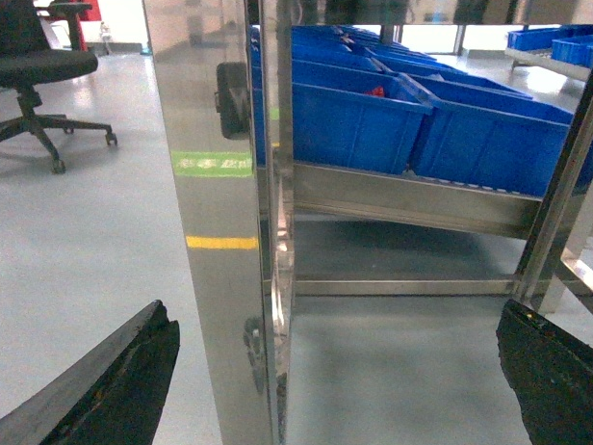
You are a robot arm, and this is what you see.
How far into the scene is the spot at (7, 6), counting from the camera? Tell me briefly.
Roughly 1.701 m.

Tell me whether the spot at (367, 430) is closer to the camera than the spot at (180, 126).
no

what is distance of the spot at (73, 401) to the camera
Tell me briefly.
Close to 0.066 m.

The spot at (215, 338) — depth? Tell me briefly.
It's 0.226 m away.

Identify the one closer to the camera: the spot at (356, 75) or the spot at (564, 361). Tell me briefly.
The spot at (564, 361) is closer to the camera.

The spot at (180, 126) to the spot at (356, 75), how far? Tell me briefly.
It comes to 1.001 m.

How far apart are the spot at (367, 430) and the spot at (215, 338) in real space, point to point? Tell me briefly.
0.550 m

